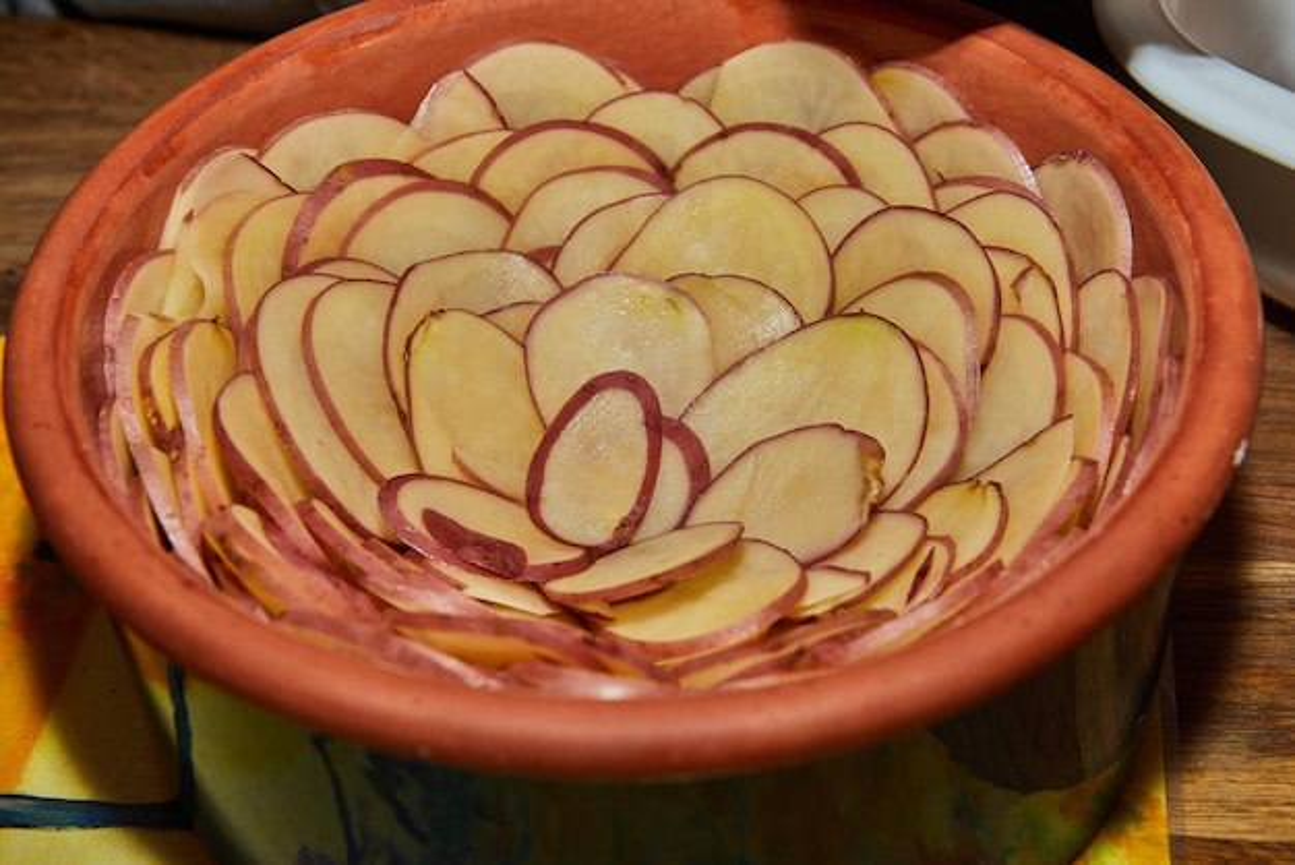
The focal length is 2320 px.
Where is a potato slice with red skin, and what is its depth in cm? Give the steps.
Position in the image: (520, 642)
Opposite edges: (387, 621), (654, 667)
Size in the image = sqrt((654 - 387)^2 + (667 - 621)^2) = 271 px
Physical size ≈ 5.4 cm
Depth = focal length * physical size / size in the image = 2320 * 5.4 / 271 = 46.2 cm
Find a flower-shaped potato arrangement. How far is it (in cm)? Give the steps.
Position in the image: (631, 373)
Opposite edges: (110, 398), (1169, 340)
Size in the image = sqrt((1169 - 110)^2 + (398 - 340)^2) = 1061 px
Physical size ≈ 24.4 cm
Depth = focal length * physical size / size in the image = 2320 * 24.4 / 1061 = 53.4 cm
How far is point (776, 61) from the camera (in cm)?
60.8
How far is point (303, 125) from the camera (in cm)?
59.0
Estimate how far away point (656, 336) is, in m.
0.547
